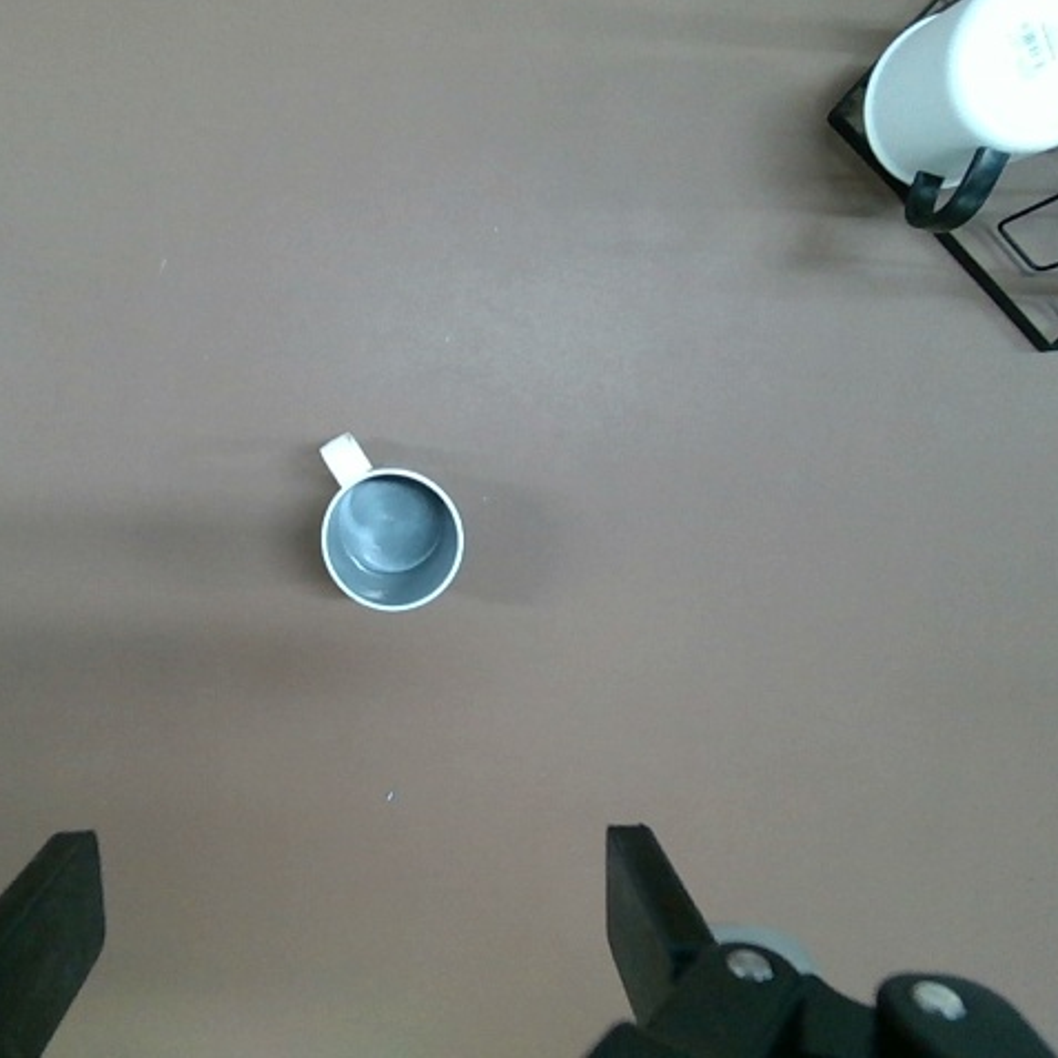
(1) What distance separates the cup at [391, 537] from the camera?
Solution: 590 mm
(2) Compared to 200 mm, is the cup at [391, 537] wider? Yes or no?
Solution: No
